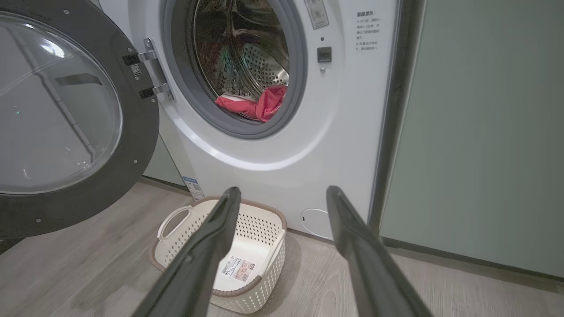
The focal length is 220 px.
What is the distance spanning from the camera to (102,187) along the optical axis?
46.8 cm

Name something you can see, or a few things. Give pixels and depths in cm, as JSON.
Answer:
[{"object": "clothes", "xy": [257, 106], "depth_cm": 58.2}]

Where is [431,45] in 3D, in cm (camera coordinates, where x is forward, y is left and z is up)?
(28.7, -20.4, 18.1)

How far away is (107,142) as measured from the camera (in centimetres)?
46.7

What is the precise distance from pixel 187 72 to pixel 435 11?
0.51 m

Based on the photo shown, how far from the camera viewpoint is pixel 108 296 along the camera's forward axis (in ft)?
1.96

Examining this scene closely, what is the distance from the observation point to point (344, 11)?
0.29 meters

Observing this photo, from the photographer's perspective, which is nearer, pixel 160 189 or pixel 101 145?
pixel 101 145

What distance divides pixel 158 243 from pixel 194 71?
17.64 inches

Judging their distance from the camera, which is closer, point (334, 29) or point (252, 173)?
point (334, 29)

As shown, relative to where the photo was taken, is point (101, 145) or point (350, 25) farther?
point (101, 145)

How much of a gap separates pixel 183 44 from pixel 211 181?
0.38 meters

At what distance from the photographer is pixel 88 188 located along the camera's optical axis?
443 mm

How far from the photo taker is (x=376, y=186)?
462mm

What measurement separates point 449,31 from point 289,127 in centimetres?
29.7

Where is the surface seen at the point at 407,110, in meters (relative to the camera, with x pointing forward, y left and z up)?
(0.348, -0.204, 0.109)

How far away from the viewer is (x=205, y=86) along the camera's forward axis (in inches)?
23.13

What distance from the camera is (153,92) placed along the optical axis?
52.5 cm
